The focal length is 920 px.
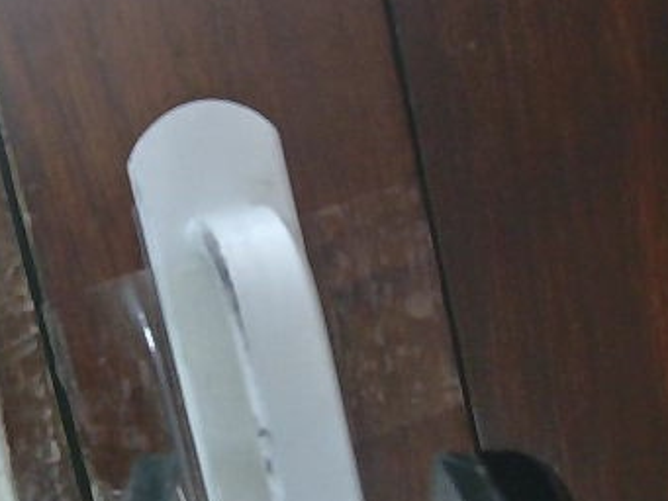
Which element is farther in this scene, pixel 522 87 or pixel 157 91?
pixel 522 87

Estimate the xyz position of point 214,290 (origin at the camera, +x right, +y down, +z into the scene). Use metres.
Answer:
(-0.022, 0.007, 0.166)

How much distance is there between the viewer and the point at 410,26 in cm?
18.3

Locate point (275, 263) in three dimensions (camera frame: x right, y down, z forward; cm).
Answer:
(-0.9, 0.2, 14.4)

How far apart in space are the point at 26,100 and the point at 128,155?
0.021 m

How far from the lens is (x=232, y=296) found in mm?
142

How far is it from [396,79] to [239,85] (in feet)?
0.103

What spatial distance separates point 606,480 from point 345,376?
63mm

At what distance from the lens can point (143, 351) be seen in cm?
17.0

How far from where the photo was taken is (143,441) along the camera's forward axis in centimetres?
17.1

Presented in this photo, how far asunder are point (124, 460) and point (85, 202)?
4.9cm

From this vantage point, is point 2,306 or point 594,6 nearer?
point 2,306

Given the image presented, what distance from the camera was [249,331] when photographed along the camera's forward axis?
0.141 metres

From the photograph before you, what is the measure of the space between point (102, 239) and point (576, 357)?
101mm

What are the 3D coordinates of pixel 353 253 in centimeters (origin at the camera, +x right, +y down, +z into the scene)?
(0.4, 0.1, 18.2)

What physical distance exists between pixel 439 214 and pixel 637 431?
6.5cm

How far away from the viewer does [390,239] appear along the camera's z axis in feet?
0.604

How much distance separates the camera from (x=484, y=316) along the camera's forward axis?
19.1cm

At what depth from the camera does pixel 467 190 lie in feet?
0.618

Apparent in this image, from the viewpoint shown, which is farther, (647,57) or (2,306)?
(647,57)

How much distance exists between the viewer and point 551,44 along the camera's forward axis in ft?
0.630
